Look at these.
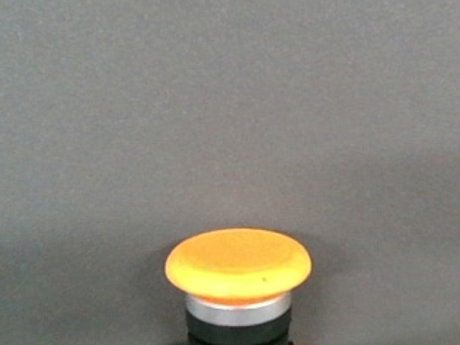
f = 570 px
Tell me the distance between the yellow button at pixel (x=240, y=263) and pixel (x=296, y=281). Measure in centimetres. Straight line: 1.6cm.
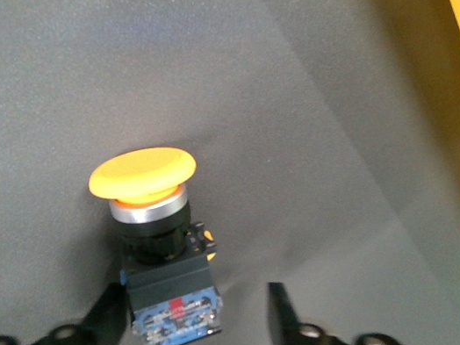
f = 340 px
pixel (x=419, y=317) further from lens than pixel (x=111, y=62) Yep
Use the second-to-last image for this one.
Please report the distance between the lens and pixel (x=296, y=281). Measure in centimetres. Somewhere near 15.0cm.
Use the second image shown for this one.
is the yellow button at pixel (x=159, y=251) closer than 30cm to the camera Yep
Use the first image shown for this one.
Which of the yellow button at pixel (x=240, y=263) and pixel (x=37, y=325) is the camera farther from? I think pixel (x=37, y=325).
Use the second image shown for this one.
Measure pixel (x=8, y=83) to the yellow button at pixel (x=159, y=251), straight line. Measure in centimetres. Straight line: 7.9cm.
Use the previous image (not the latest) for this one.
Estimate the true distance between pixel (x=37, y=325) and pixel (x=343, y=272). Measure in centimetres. I'd say 9.5cm.
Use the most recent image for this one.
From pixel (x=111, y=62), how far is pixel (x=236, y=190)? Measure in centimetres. Around 7.6cm.
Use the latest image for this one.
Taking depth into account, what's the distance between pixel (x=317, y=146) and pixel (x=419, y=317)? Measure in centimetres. Roughly 15.1cm in a straight line.
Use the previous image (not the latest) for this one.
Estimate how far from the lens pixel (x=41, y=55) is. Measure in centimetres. Roughly 16.1cm.
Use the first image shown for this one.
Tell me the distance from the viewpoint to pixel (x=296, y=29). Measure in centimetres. Somewhere near 15.9cm.
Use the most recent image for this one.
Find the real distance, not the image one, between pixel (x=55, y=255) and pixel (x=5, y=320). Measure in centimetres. roughly 3.4cm
